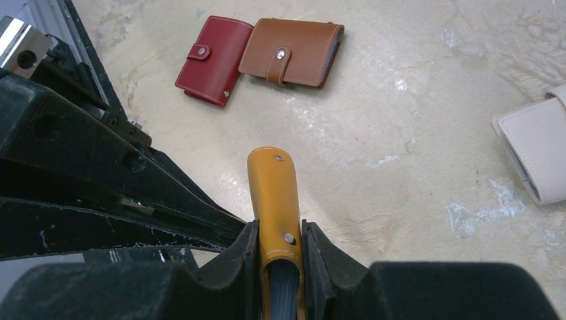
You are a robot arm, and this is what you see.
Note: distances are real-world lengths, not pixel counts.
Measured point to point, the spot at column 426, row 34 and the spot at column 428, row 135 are 10.6 cm apart.
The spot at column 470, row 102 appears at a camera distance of 26.1 cm.
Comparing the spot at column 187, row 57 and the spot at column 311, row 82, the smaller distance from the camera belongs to the spot at column 311, row 82.
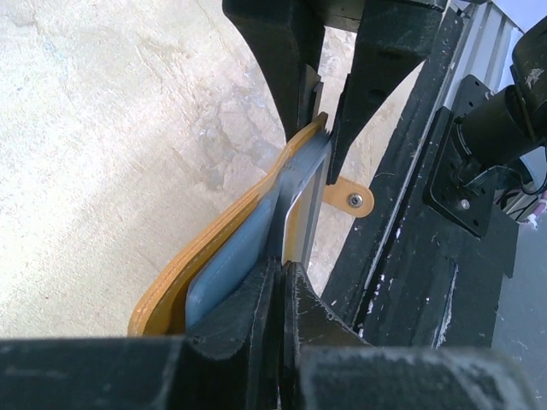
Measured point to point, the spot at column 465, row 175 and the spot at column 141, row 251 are 28.7 cm apart.
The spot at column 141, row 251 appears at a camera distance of 21.8 cm.
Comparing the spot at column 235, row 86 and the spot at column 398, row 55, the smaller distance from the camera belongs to the spot at column 398, row 55.
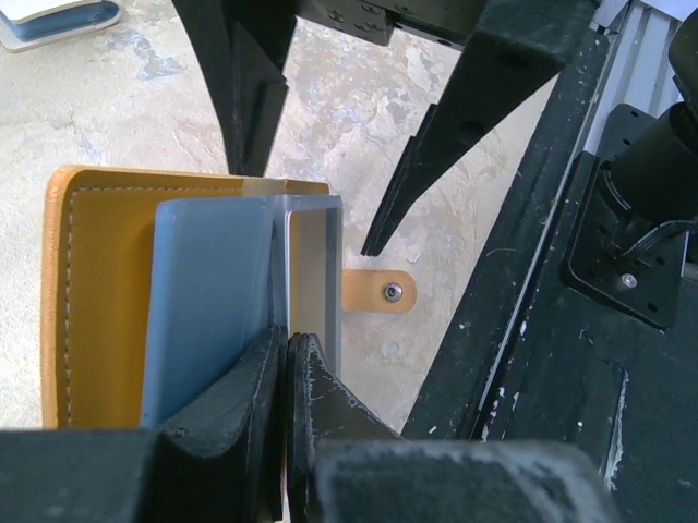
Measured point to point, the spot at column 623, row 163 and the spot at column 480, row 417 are 20.2 cm apart.
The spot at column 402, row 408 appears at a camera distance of 23.6 cm.
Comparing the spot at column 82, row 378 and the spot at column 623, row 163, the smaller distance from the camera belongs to the spot at column 82, row 378.
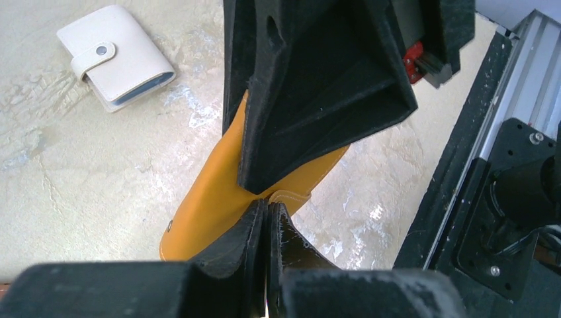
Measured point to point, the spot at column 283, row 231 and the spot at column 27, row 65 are 35.5 cm apart.
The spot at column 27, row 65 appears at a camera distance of 29.6 cm.
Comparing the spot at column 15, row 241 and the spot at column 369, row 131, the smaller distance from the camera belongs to the spot at column 369, row 131.
